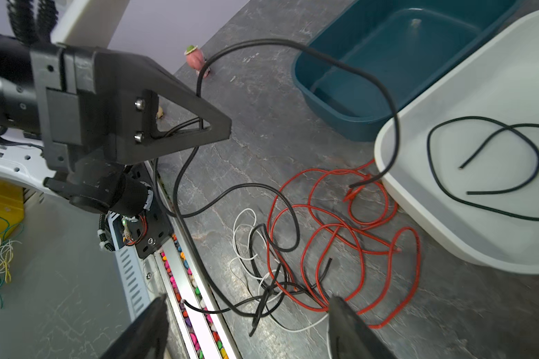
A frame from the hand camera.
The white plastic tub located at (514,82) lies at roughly 26.9 cm from the camera.
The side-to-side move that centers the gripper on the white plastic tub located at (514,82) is 31.4 cm to the right.
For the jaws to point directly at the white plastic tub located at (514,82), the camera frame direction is up.
